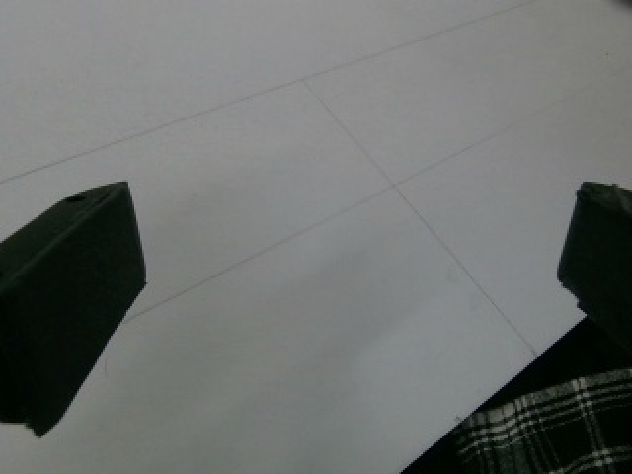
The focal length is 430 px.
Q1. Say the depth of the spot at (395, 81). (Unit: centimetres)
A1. The depth is 27.5 cm.

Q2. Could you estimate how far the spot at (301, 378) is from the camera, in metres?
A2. Somewhere near 0.175 m.

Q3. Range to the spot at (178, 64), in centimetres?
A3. I'd say 25.9 cm.

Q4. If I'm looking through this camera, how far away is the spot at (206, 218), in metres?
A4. Roughly 0.207 m from the viewpoint.

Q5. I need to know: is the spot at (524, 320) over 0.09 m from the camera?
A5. Yes

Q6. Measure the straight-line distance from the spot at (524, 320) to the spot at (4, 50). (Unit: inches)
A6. Straight line: 12.5 in.

